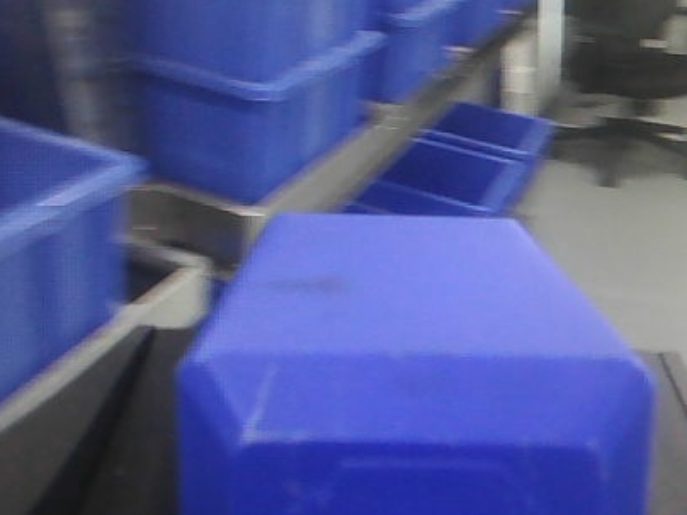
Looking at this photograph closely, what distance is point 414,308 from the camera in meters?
0.093

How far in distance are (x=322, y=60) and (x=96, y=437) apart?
1.004 meters

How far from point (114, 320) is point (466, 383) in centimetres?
72.2

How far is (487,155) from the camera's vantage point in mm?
2101

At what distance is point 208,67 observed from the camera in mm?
951

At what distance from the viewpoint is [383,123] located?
1305mm

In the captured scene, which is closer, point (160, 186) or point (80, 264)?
point (80, 264)

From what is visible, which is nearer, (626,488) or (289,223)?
(626,488)

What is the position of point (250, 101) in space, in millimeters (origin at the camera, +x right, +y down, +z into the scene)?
(-104, -175, 941)

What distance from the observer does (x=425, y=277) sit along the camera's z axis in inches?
4.03

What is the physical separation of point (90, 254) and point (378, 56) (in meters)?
0.733

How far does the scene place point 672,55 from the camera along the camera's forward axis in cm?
291.4

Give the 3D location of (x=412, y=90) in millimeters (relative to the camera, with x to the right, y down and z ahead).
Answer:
(118, -287, 1434)

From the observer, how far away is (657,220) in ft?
9.028

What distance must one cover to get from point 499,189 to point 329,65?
39.43 inches

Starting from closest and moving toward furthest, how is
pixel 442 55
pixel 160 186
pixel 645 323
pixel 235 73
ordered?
pixel 235 73
pixel 160 186
pixel 442 55
pixel 645 323

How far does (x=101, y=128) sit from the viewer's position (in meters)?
0.940

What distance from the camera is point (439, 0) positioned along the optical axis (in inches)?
56.00

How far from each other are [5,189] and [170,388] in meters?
0.748

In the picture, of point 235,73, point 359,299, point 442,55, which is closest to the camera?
point 359,299

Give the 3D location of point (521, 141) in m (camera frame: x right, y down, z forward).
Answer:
(0.503, -0.328, 2.358)
